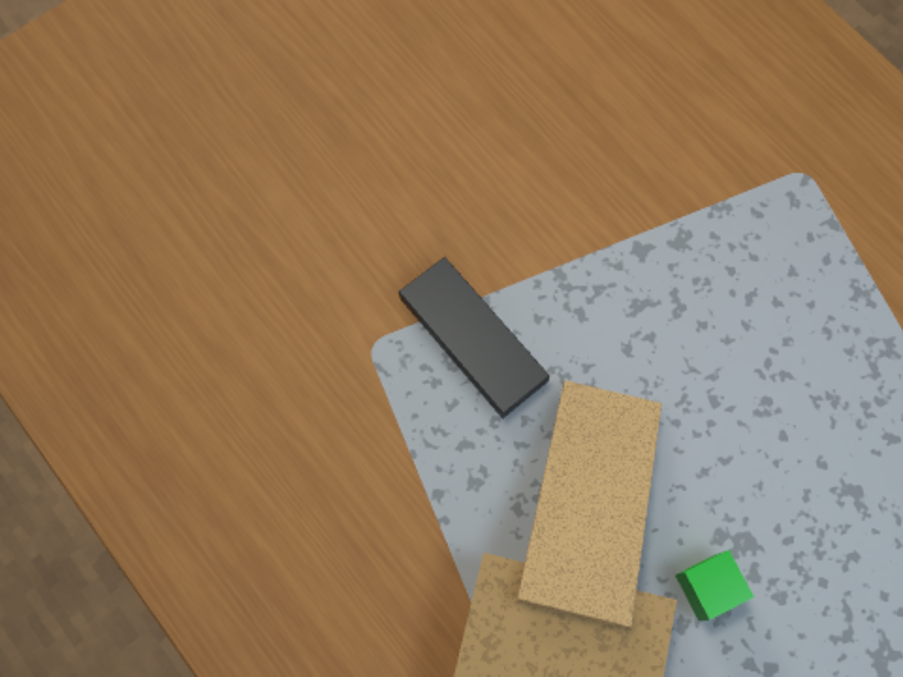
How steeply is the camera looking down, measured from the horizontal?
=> Approx. 72°.
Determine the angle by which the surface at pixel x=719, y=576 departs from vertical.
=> Approx. 90°.
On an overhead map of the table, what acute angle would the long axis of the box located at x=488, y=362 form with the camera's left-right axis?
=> Approx. 51°.
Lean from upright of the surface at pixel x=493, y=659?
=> Approx. 90°.
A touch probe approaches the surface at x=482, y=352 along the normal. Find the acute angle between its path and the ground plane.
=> Approx. 90°.
